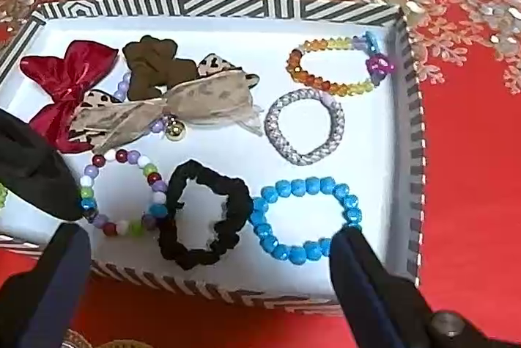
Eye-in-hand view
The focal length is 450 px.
With the red bow as reference, answer right or left: where is the black scrunchie in the image?
Right.
Relative to the black scrunchie, is the red bow up or down in the image?
Up.
Is the black scrunchie narrow enough for gripper fingers that max out at 2cm? Reply YES or NO.
NO.
